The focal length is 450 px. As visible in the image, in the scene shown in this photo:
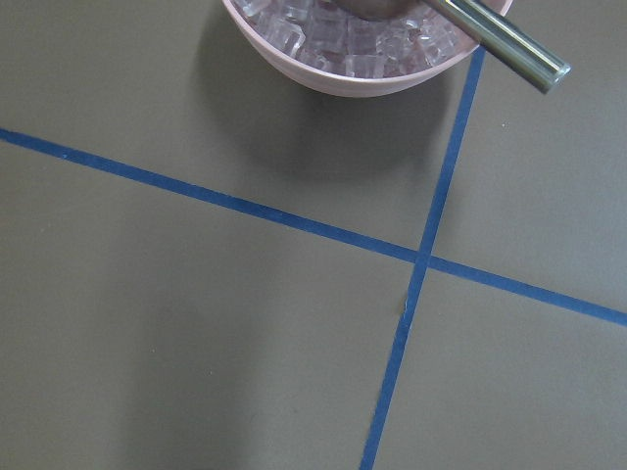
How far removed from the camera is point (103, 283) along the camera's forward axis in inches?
13.45

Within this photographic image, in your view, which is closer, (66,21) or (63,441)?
(63,441)

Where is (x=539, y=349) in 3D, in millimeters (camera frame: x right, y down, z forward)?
(178, 92, 359)

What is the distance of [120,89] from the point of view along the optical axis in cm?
35.3

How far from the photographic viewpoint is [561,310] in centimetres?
36.3

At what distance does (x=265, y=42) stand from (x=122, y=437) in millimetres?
295

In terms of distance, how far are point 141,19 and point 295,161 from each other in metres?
0.166

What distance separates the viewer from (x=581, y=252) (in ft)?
1.205

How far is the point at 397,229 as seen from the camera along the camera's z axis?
359 mm

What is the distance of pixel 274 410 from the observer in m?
0.343

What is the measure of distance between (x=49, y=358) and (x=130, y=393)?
0.214 ft

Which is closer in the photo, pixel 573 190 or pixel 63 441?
pixel 63 441

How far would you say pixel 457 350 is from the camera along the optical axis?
0.355 m

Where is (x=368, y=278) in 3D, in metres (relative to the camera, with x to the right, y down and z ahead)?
(0.042, 0.035, 0.355)

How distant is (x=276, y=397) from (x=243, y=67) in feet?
0.849

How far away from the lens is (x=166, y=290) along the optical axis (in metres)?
0.344

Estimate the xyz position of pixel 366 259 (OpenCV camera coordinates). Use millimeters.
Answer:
(41, 21, 356)

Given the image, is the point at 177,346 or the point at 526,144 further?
the point at 526,144

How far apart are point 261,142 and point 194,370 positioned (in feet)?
0.599

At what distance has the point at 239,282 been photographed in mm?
348

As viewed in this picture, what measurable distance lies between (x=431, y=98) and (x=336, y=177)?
0.102 meters
